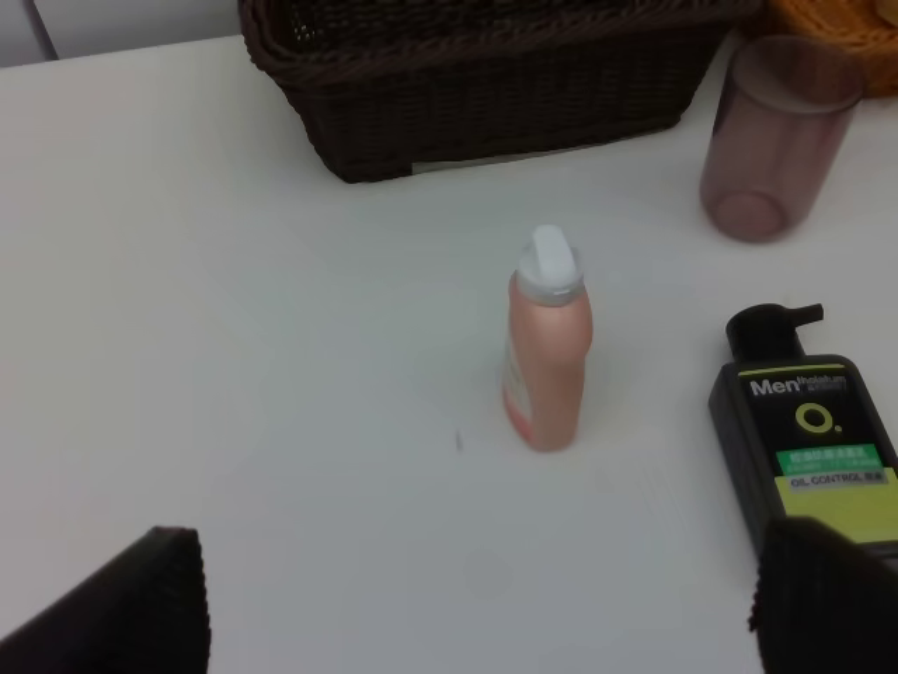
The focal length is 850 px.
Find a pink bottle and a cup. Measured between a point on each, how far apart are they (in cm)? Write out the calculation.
Pink bottle: pixel (547, 353), depth ≈ 35.6 cm
Cup: pixel (775, 148), depth ≈ 43.6 cm
Difference across the image ≈ 16.1 cm
Depth difference = 43.6 − 35.6 = 8.0 cm
Distance = √(difference across the image² + depth difference²) = √(16.1² + 8.0²) = 18.0 cm
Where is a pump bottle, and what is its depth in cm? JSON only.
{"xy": [814, 428], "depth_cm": 37.7}
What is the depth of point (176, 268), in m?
0.50
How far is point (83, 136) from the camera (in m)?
0.57
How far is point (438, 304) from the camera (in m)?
0.48
